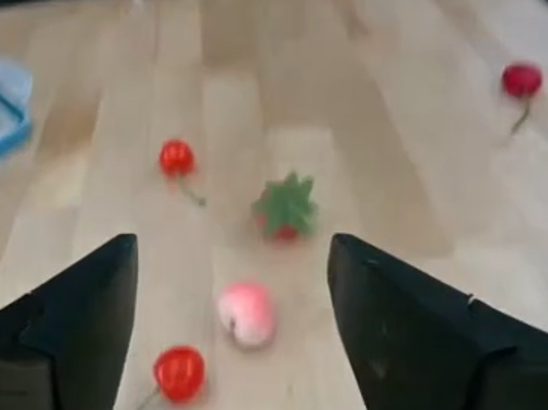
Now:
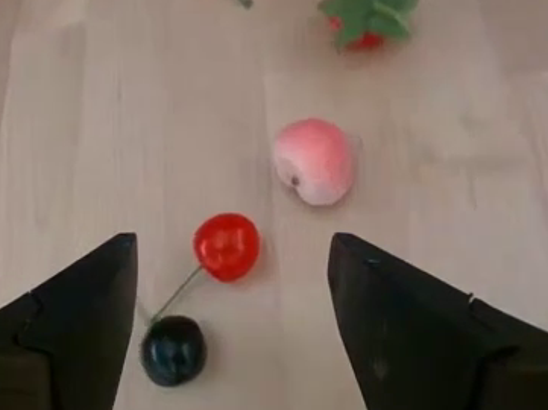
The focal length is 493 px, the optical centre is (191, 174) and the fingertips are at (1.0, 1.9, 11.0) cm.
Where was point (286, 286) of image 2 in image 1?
out of view
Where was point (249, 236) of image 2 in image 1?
[196, 365]
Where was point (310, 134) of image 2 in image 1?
[245, 291]
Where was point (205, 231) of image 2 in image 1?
[163, 358]
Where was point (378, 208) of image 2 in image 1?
[293, 353]
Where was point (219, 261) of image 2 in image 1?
[172, 384]
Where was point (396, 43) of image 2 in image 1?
[305, 237]
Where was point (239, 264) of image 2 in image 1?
[187, 388]
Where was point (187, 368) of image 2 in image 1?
out of view
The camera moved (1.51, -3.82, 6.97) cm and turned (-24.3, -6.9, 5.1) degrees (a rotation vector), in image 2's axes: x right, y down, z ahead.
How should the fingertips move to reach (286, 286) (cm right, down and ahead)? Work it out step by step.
Match in image 1: out of view, so can't triangulate
Depth ≈ 18.9 cm
Right of the camera = (x - centre x) × depth / focal length = (286 - 191) × 18.9 / 493 = 3.6 cm
Down from the camera = (y - centre y) × depth / focal length = (286 - 174) × 18.9 / 493 = 4.3 cm
Offset = (right, down, depth) - fingertips = (3.6, 4.3, 18.9) - (1.0, 1.9, 11.0) = (2.6, 2.4, 7.9) cm
Between the fingers? no
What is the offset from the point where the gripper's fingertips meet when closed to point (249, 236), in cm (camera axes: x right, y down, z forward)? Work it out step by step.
Match in image 1: (196, 365)
Lens distortion: small
With the camera's turn undone = (196, 365) rotated by (24.3, 6.9, -5.1) degrees = (261, 144)
Disparity in y = 144 - 236 = -92 px
Pixels from centre = 144 - 174 = -30 px
Depth = (focal length × move down - pixels from centre × move ahead) / disparity = (493 × (-3.82) - (-30) × 6.97) / (-92) = (-1883.26 - (-209.1)) / (-92) = -1674.16 / (-92) = 18.2 cm
Right of the camera = (x - centre x) × depth / focal length = (249 - 191) × 18.2 / 493 = 2.1 cm
Down from the camera = (y - centre y) × depth / focal length = (236 - 174) × 18.2 / 493 = 2.3 cm
Offset = (right, down, depth) - fingertips = (2.1, 2.3, 18.2) - (1.0, 1.9, 11.0) = (1.1, 0.4, 7.2) cm
Between the fingers? no
